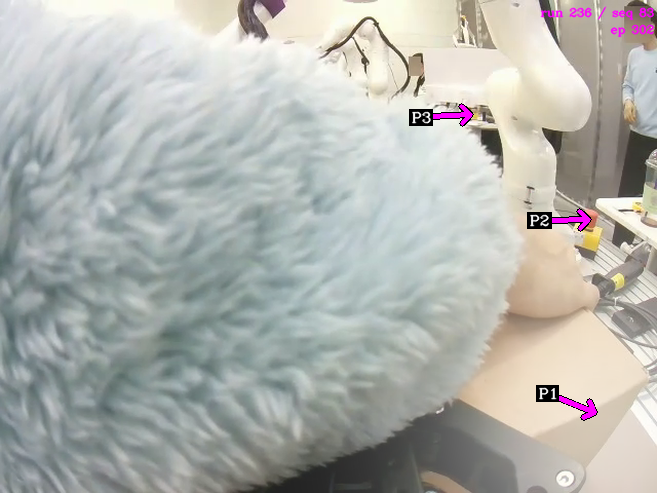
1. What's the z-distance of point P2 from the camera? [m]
About 0.69 metres
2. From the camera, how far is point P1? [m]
About 0.12 metres
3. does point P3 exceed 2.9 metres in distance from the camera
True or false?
False
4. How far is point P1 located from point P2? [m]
About 0.75 metres
